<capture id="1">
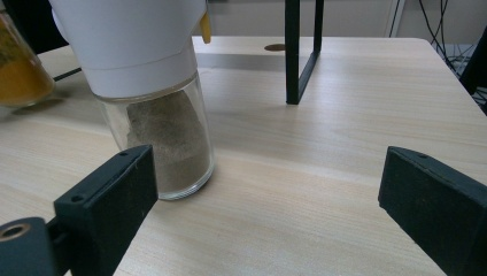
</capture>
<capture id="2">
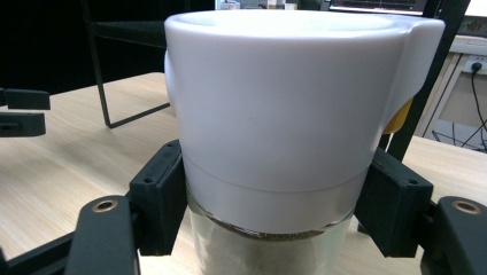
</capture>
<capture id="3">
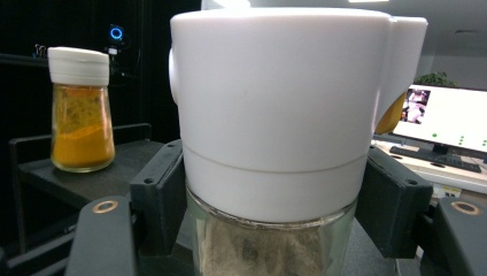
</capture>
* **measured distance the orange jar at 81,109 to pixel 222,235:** 264 millimetres.
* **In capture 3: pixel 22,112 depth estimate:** 1060 millimetres.
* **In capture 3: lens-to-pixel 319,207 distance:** 61 millimetres.
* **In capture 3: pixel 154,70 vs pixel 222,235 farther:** Pixel 154,70.
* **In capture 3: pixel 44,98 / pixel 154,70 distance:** 582 millimetres.
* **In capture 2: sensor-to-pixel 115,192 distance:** 250 millimetres.
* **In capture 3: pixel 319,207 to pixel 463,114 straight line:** 1742 millimetres.
